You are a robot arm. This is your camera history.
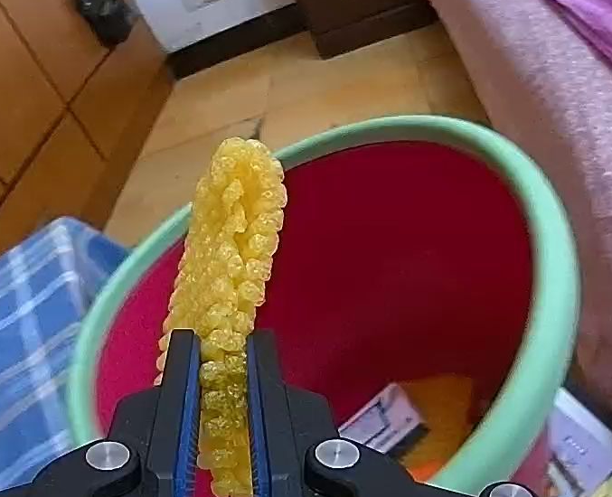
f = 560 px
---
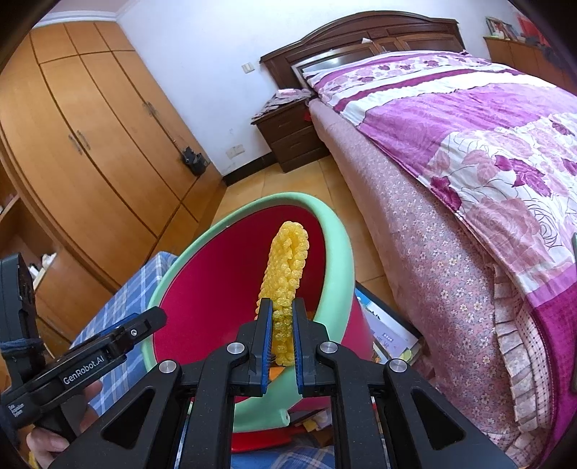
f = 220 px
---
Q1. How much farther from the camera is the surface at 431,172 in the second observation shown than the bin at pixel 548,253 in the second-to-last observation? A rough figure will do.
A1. 10 centimeters.

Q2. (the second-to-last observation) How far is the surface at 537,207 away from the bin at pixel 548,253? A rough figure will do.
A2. Approximately 2 centimeters.

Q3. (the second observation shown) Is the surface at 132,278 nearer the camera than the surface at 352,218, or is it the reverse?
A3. The surface at 132,278.

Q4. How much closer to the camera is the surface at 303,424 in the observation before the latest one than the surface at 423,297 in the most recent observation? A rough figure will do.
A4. 17 centimeters.

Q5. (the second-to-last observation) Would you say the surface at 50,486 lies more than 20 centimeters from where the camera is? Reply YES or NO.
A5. NO.

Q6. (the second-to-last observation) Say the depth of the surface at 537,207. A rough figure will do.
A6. Approximately 21 centimeters.

